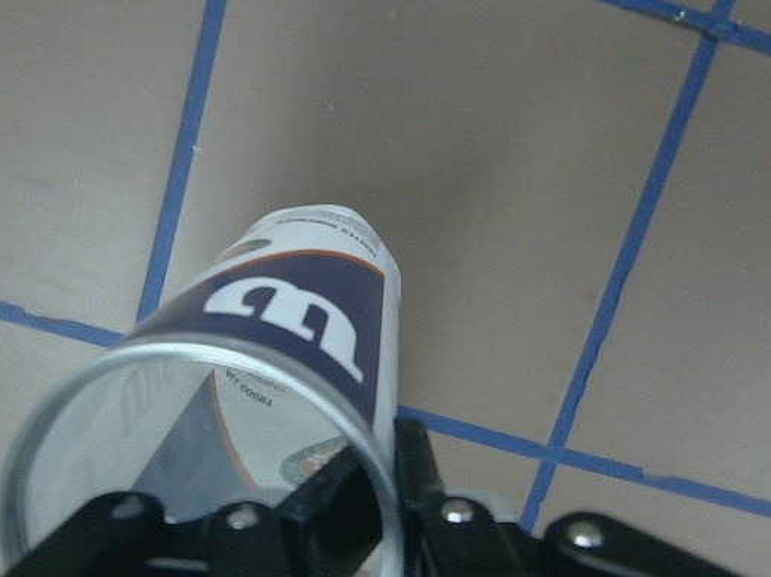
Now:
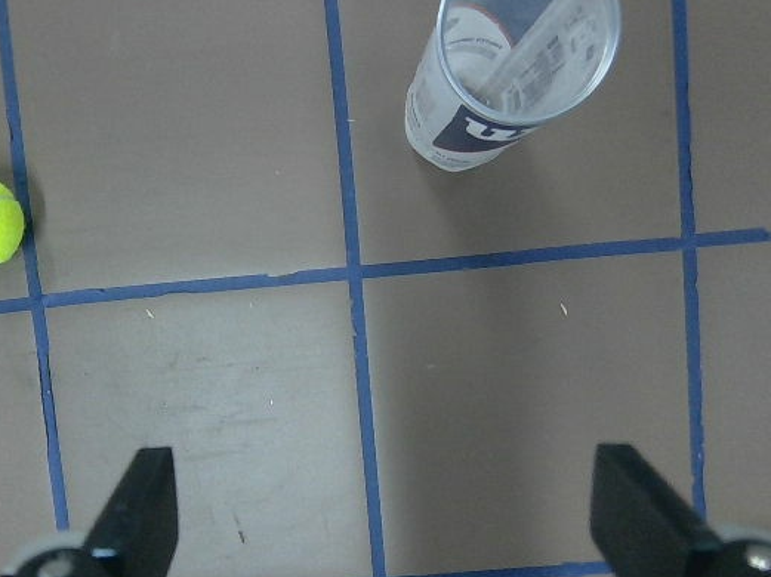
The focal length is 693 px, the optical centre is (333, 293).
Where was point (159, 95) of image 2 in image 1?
out of view
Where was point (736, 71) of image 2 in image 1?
[691, 280]
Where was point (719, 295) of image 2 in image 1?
hidden
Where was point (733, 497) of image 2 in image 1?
out of view
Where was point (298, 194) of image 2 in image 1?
[96, 223]
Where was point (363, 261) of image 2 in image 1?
hidden
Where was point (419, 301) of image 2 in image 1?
hidden
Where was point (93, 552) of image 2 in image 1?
on the gripper
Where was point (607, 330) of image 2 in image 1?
hidden
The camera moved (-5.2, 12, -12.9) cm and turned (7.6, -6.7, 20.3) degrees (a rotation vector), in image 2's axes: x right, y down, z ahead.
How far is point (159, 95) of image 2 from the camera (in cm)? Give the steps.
Match in image 1: out of view, so can't triangulate
Depth ~ 49.5 cm
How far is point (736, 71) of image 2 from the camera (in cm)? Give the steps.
Match in image 1: (691, 280)
Lens distortion: small
Corrected for the turn = (691, 280) rotated by (-7.6, 6.7, -20.3) degrees = (784, 226)
Parallax in y = 226 - 71 = 155 px
Pixels from centre = 226 - 293 = -67 px
Depth = (focal length * move down - pixels from centre * move ahead) / parallax = (693 * 12 - (-67) * (-12.9)) / 155 = (8316 - 864.3) / 155 = 7451.7 / 155 = 48.1 cm
